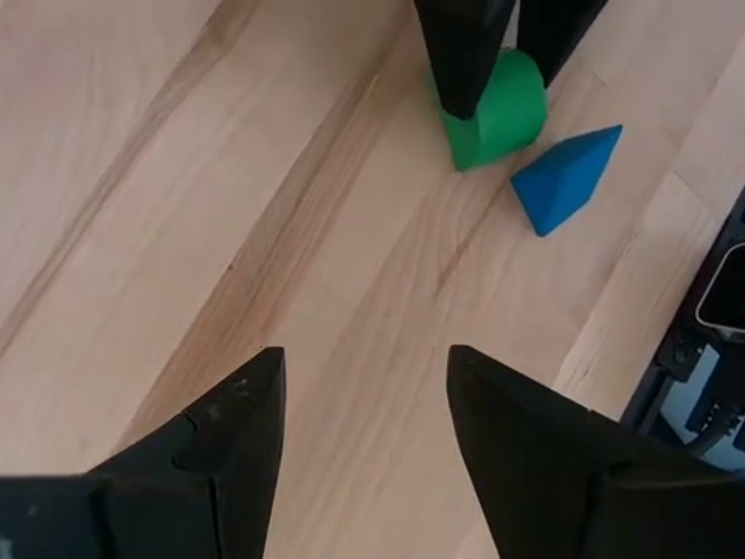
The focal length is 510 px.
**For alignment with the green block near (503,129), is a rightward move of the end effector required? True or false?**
True.

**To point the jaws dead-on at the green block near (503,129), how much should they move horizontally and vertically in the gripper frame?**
Right by 5.4 cm and up by 4.7 cm.

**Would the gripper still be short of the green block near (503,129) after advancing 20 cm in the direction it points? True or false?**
False.

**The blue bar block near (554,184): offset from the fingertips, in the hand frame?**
Right by 7.8 cm, up by 2.7 cm and forward by 9.0 cm.

